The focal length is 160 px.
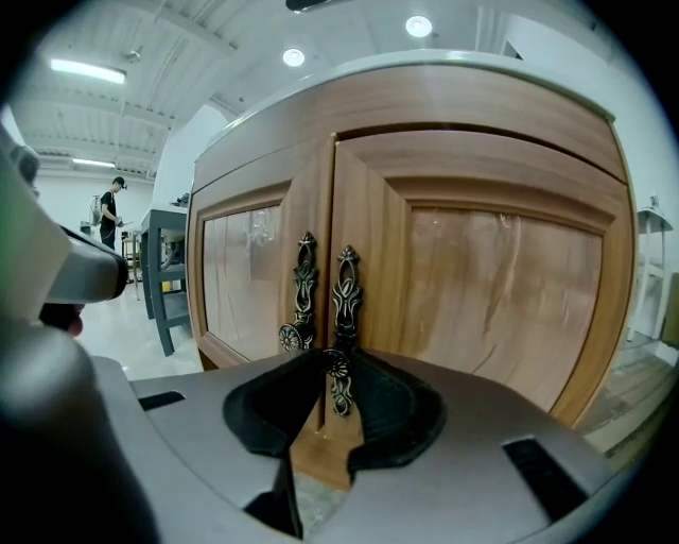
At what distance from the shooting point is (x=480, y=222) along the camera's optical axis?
0.081 metres

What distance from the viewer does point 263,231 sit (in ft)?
0.464

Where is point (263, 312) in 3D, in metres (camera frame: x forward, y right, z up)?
(0.150, -0.075, -0.045)

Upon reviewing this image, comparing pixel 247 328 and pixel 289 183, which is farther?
pixel 247 328

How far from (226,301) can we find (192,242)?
131 mm

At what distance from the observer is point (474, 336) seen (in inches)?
3.35

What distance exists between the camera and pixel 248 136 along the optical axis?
0.460 ft

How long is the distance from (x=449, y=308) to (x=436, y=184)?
0.081 meters

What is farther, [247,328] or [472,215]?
[247,328]

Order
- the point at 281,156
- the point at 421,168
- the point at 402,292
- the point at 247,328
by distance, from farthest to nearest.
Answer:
the point at 247,328, the point at 281,156, the point at 402,292, the point at 421,168

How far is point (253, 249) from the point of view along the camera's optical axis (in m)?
0.150

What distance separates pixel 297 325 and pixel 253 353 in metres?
0.104

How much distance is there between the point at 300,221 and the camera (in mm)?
116

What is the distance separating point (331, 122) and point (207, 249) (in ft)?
0.750

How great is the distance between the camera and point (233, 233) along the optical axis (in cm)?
16.4

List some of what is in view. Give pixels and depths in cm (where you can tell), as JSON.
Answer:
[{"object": "ornate metal handle plate", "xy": [345, 284], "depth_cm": 11.2}, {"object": "cabinet door", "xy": [499, 277]}, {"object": "small round knob", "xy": [337, 366]}]

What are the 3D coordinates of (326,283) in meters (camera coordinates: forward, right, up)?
(0.111, -0.008, -0.010)

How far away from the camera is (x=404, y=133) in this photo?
0.268 ft
